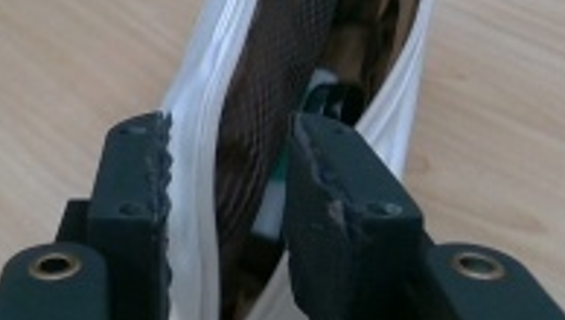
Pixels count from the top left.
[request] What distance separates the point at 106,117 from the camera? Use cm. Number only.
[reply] 31.0
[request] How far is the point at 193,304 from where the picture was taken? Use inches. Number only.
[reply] 7.0
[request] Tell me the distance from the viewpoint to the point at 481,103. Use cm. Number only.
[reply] 32.2
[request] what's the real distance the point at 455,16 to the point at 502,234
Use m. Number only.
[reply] 0.146
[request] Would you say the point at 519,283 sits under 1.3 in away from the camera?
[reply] No.
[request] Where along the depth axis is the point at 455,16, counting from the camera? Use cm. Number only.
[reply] 36.9
